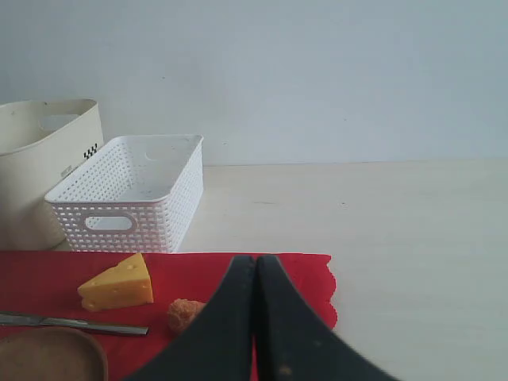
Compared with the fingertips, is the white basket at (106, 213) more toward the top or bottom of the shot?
top
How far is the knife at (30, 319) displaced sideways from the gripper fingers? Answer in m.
0.219 m left
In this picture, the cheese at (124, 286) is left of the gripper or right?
left
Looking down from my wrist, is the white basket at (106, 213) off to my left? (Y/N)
Y
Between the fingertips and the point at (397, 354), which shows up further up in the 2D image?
the fingertips
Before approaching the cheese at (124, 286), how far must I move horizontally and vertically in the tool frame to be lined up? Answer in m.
0.126 m left, 0.165 m down
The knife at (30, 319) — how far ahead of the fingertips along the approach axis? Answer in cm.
around 21.9 cm
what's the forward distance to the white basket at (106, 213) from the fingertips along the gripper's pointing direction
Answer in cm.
around 29.8 cm
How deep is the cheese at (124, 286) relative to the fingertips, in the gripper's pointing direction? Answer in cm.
around 22.8 cm
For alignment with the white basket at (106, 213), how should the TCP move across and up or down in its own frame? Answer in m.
0.161 m left, 0.120 m down
